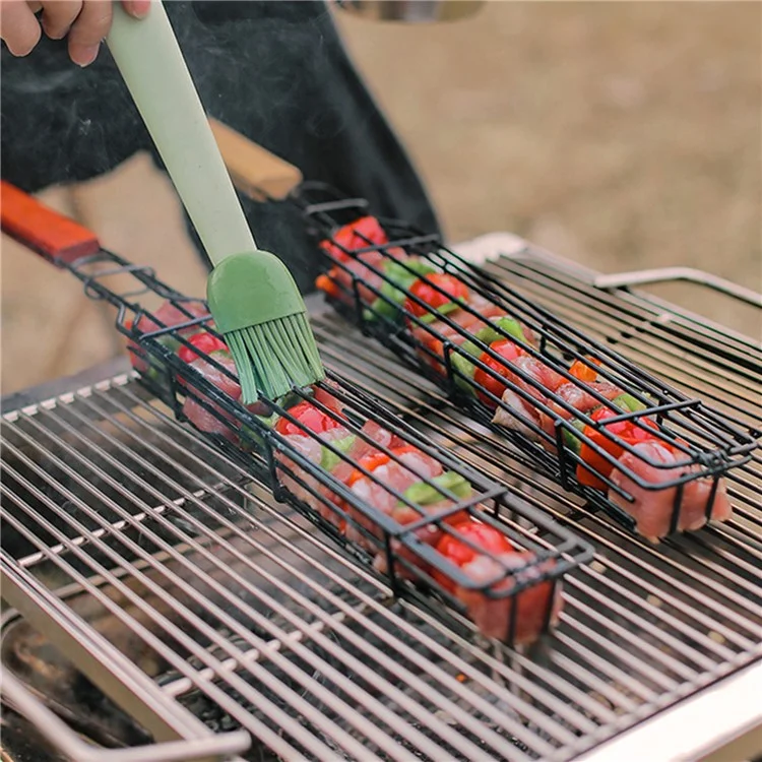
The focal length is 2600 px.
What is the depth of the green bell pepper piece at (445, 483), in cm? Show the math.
Opposite edges: (404, 496), (470, 483)
Actual size: about 2.8 cm
Size in the image = sqrt((470 - 404)^2 + (496 - 483)^2) = 67 px
Depth = focal length * actual size / size in the image = 2600 * 2.8 / 67 = 108.7 cm
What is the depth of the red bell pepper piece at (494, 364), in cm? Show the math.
Opposite edges: (512, 342), (479, 400)
Actual size: about 3.1 cm
Size in the image = sqrt((512 - 479)^2 + (400 - 342)^2) = 67 px
Depth = focal length * actual size / size in the image = 2600 * 3.1 / 67 = 120.3 cm
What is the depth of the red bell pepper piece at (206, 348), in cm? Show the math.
Opposite edges: (178, 354), (223, 342)
Actual size: about 2.2 cm
Size in the image = sqrt((223 - 178)^2 + (354 - 342)^2) = 47 px
Depth = focal length * actual size / size in the image = 2600 * 2.2 / 47 = 121.7 cm
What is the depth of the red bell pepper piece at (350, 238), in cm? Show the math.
Opposite edges: (325, 251), (382, 227)
Actual size: about 3.1 cm
Size in the image = sqrt((382 - 325)^2 + (251 - 227)^2) = 62 px
Depth = focal length * actual size / size in the image = 2600 * 3.1 / 62 = 130.0 cm
